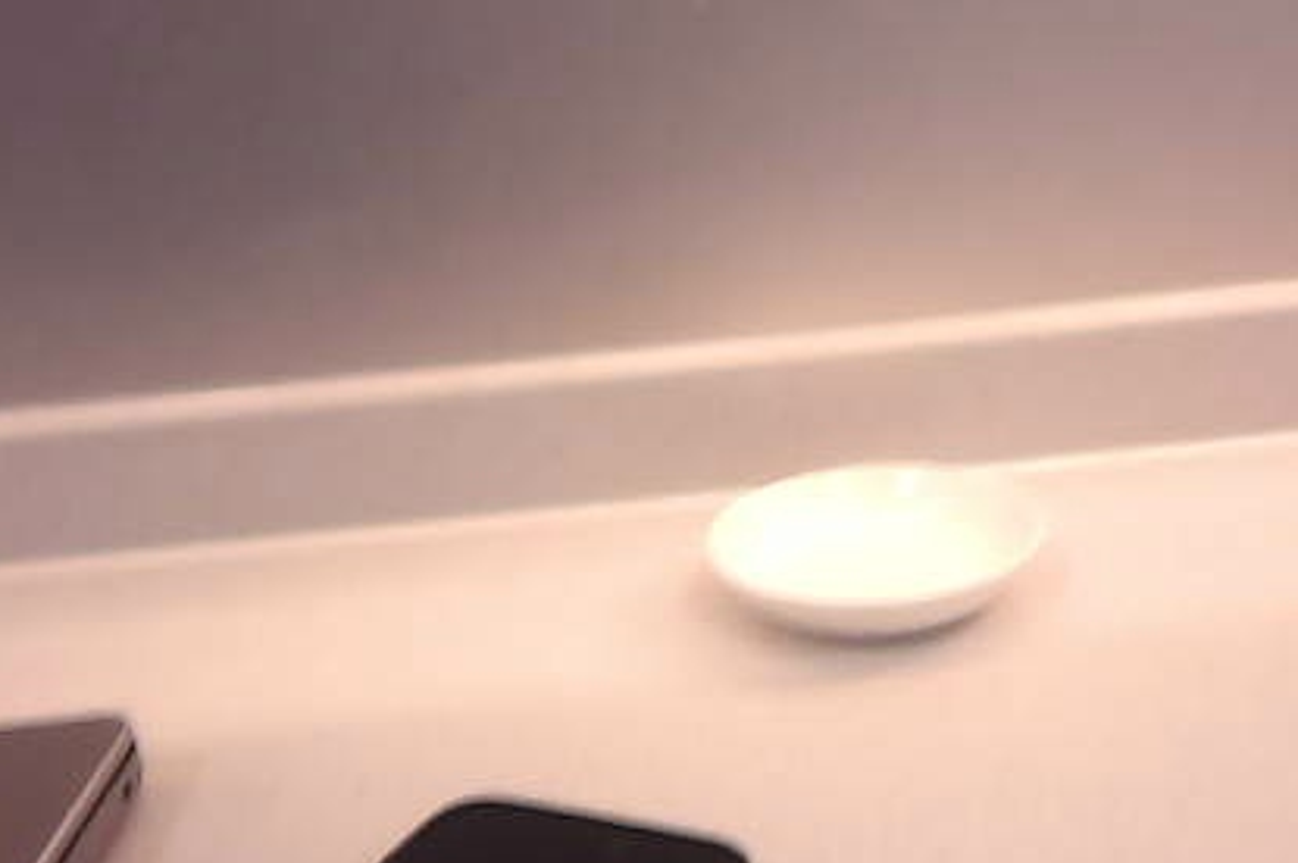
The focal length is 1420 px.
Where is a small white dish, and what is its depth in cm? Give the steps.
Position in the image: (855, 551)
Endpoints: (708, 550), (1036, 550)
Span in the image = 1036 - 708 = 328 px
Actual span ≈ 9.8 cm
Depth = focal length · actual span / span in the image = 1420 · 9.8 / 328 = 42.4 cm
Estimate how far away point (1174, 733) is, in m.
0.35
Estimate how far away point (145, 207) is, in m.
0.48
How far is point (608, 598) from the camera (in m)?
0.45
